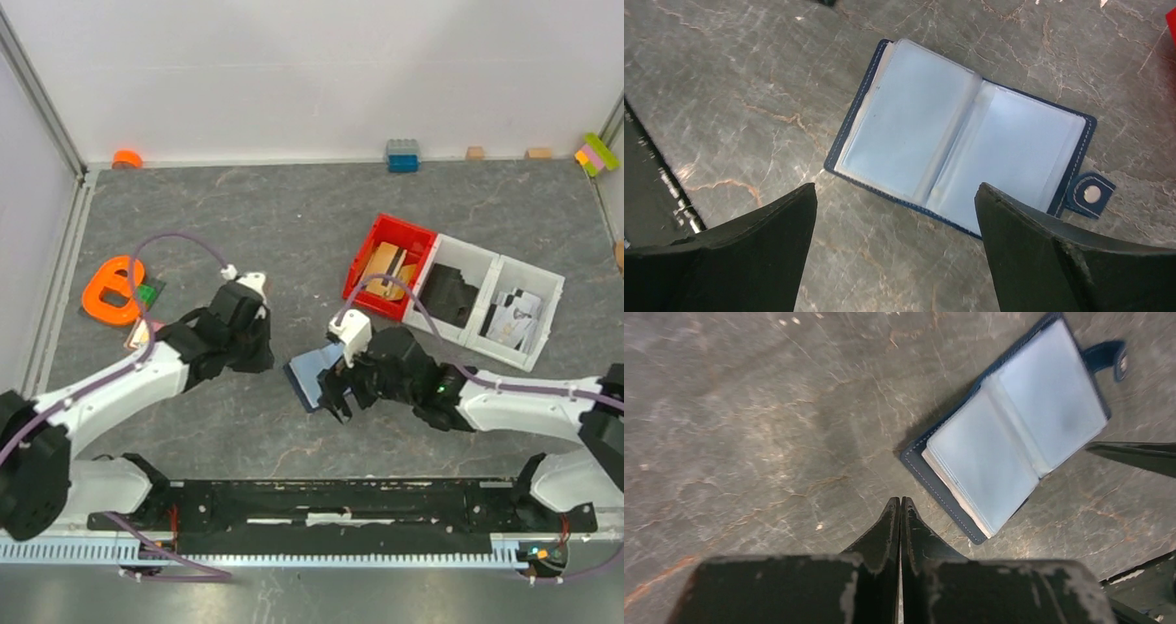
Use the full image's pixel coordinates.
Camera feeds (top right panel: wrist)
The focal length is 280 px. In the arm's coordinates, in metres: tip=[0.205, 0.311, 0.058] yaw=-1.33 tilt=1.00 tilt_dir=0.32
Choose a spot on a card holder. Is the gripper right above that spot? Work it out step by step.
Card holder: at (962, 136)
Where the gripper would land: (903, 188)
Error right in the image: about 0.039 m
Error up in the image: about 0.035 m
Image right, in the arm's axes = (cos(yaw), sin(yaw)) = (cos(-1.33), sin(-1.33)) = (0.238, -0.971)
Image up, in the arm's axes = (-sin(yaw), cos(yaw)) = (0.971, 0.238)
Move = error right * image right + error up * image up = 0.039 * (0.238, -0.971) + 0.035 * (0.971, 0.238) = (0.043, -0.030) m
Goal = tip + move = (0.205, 0.311) + (0.043, -0.030) = (0.248, 0.281) m
Length of the move = sqrt(0.043^2 + (-0.030)^2) = 0.052 m
Lined up (within 0.02 m)? 0.052 >= 0.02, so no
